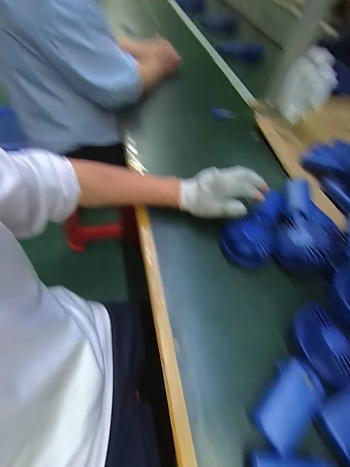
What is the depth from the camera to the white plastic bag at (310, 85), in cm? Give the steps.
Edge pixels: (333, 56), (280, 114)
Real size across the view ≈ 17.6 cm
Size in pixels = √((333 - 280)² + (114 - 56)²) = 79 px
Focal length ≈ 220 px
Depth = focal length × real size / size in pixels = 220 × 17.6 / 79 = 49.0 cm
